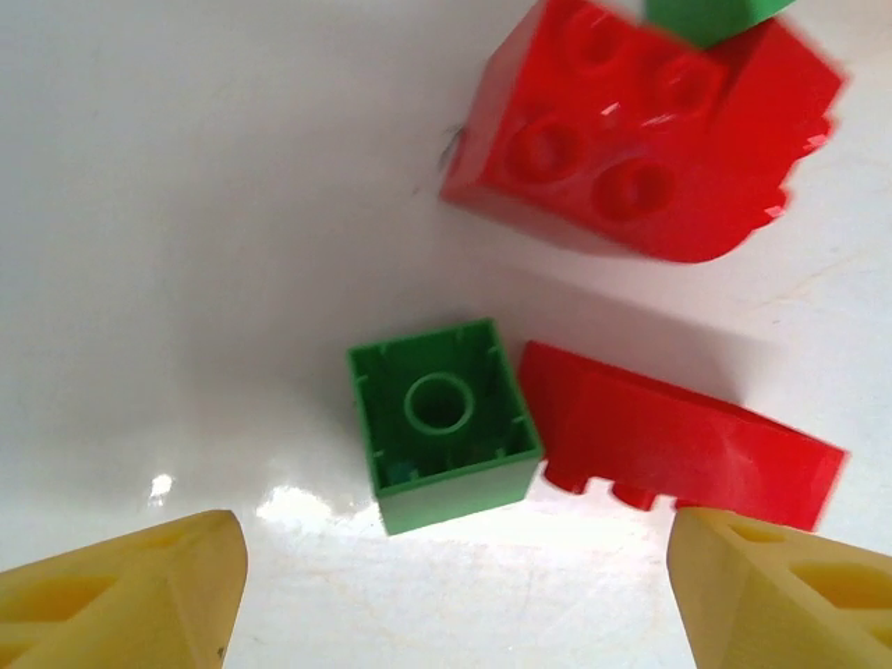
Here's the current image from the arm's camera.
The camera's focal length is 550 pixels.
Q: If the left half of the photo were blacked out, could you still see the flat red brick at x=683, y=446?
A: yes
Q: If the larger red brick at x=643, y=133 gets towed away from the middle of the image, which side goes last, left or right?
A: left
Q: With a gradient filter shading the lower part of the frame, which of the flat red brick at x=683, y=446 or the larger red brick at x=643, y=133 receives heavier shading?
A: the flat red brick
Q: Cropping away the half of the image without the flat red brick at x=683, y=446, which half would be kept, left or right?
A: right
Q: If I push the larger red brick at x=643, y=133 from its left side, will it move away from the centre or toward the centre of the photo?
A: away from the centre
